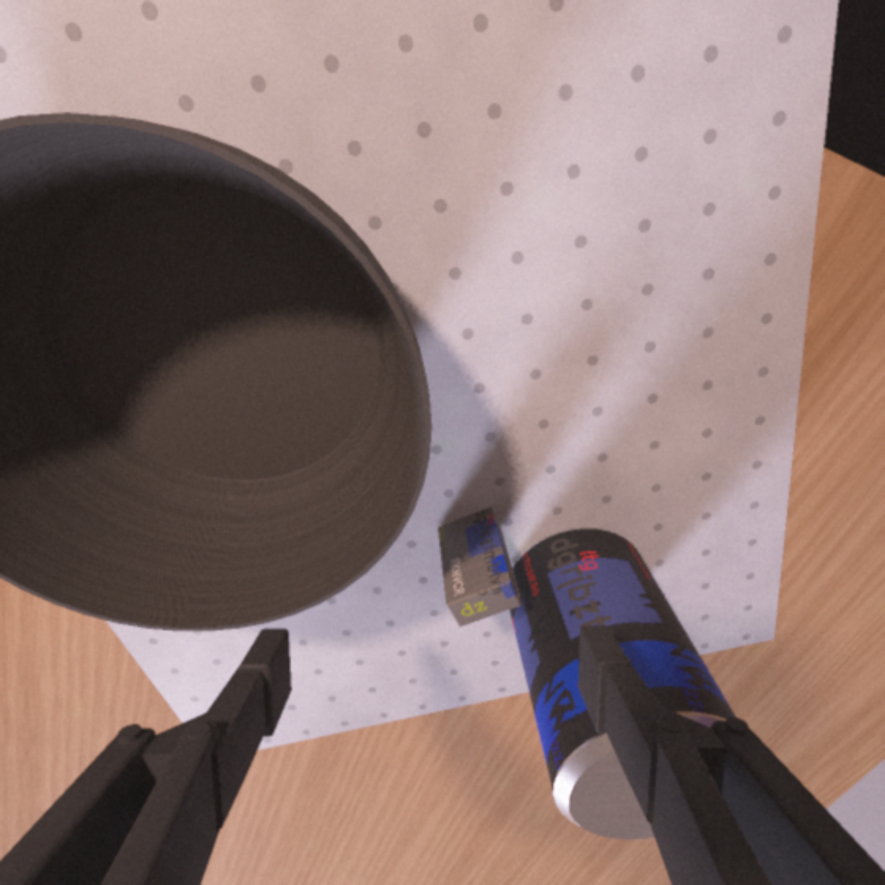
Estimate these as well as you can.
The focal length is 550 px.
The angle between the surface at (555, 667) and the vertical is 0 degrees.
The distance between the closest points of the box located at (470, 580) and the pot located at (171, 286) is 4.9 centimeters.
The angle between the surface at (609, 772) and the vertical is 90 degrees.
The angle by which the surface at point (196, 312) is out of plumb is 90 degrees.
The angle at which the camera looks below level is 61 degrees.
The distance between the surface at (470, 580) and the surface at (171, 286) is 16.4 centimeters.
